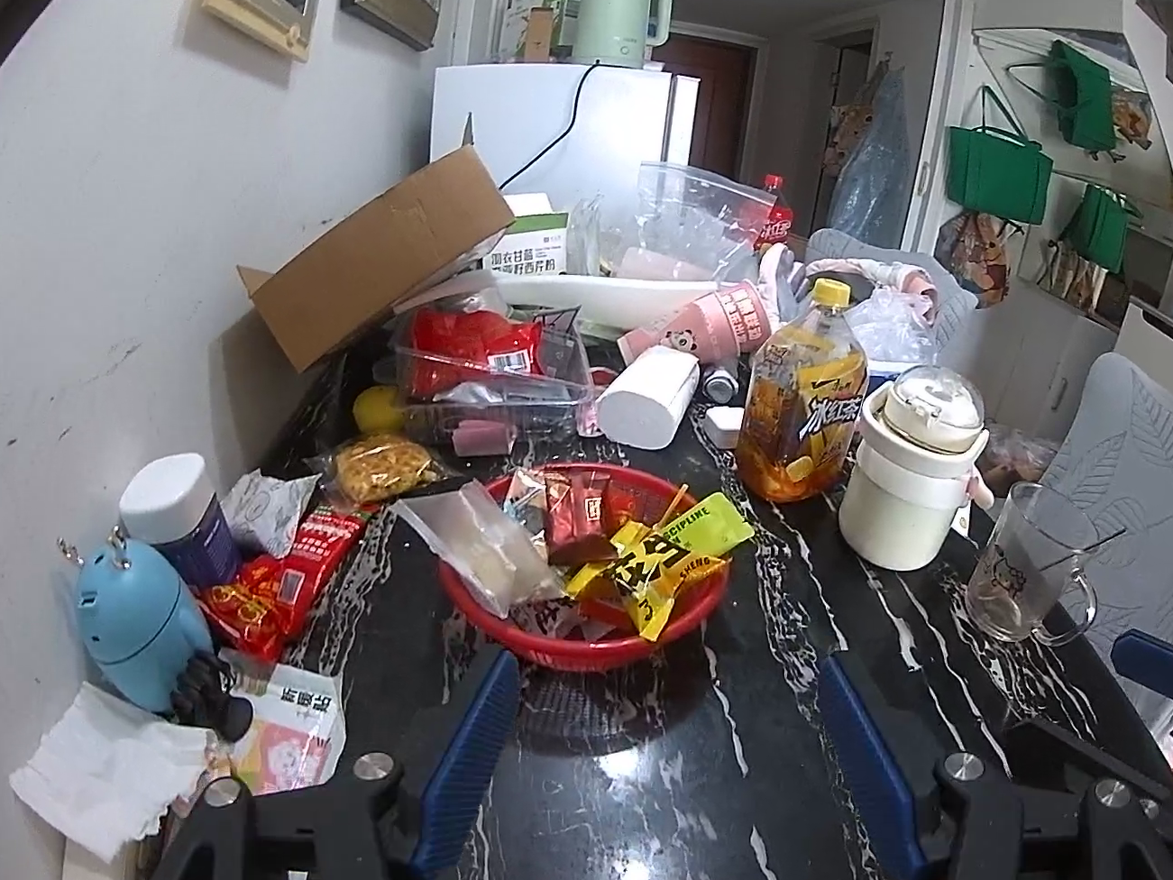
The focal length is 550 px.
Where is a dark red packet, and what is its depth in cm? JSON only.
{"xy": [577, 538], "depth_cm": 32.3}
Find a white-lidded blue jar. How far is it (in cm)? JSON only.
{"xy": [187, 526], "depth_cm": 26.4}
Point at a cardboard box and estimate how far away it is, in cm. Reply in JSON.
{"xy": [442, 216], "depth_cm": 39.1}
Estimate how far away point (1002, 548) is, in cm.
35.9
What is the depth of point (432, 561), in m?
0.390
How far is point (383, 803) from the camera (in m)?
0.069
